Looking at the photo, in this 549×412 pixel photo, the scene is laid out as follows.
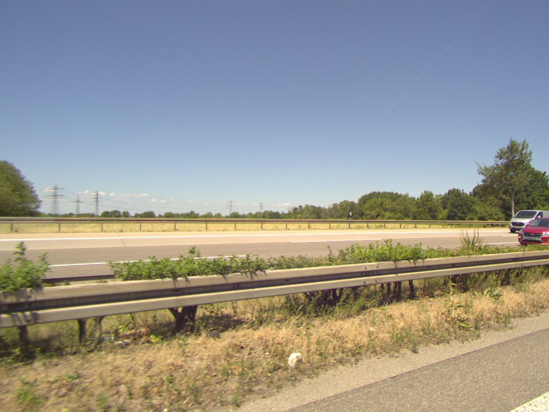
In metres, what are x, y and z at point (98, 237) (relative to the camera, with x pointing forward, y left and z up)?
(15.31, 7.65, -1.31)

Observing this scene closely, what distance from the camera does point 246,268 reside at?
3909 mm

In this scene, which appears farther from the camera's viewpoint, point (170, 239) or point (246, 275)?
point (170, 239)

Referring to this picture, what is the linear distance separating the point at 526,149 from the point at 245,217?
133 feet

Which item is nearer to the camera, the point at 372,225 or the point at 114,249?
the point at 114,249

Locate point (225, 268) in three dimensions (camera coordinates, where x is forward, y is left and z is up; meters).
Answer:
(3.83, 0.54, -0.67)

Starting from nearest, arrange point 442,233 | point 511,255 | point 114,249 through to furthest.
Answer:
point 511,255 < point 114,249 < point 442,233

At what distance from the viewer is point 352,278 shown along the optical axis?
4.68m

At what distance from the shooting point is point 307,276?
4.40 metres

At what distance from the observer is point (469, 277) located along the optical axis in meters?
6.30

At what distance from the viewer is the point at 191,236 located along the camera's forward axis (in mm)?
16469

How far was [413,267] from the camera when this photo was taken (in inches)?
210

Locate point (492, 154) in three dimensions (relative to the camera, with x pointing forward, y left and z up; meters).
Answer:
(43.67, -28.91, 6.50)

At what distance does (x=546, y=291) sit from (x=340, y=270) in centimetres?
432

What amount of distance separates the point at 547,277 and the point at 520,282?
1085 mm

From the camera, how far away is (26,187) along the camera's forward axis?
82711 millimetres

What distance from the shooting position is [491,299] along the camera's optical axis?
539cm

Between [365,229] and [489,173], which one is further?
[489,173]

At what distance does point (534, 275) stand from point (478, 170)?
147 ft

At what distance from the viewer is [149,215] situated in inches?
819

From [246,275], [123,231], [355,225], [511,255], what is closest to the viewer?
[246,275]

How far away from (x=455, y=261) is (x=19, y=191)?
95254 millimetres

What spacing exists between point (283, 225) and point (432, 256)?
2016 centimetres
